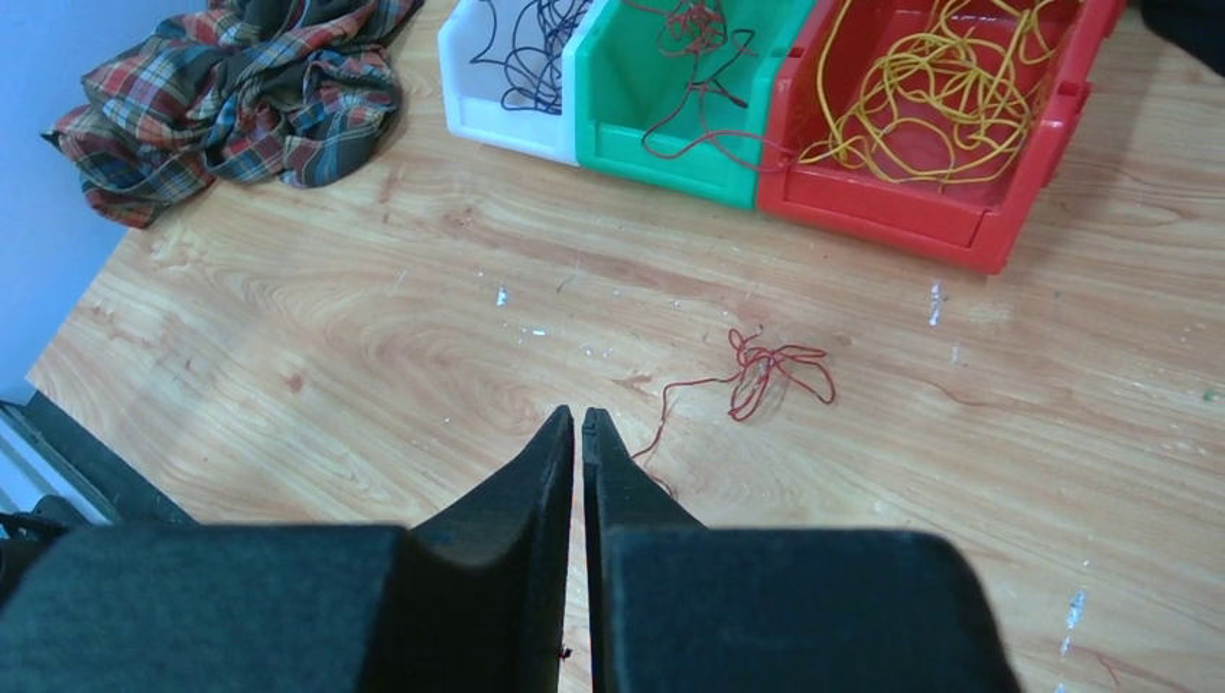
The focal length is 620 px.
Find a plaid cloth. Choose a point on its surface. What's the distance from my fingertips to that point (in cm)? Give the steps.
Where the fingertips would meet: pixel (581, 424), depth ≈ 14.9 cm
Plaid cloth: pixel (253, 94), depth ≈ 51.9 cm
Forward = object depth − fingertip depth = 51.9 − 14.9 = 37.0 cm
Right of the fingertips ≈ -29.2 cm
Down from the fingertips ≈ -22.9 cm
Total distance = √(forward² + right² + down²) = √(37.0² + (-29.2)² + (-22.9)²) = 52.4 cm
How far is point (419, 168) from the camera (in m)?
0.49
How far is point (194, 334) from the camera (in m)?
0.52
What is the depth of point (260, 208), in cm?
55.4
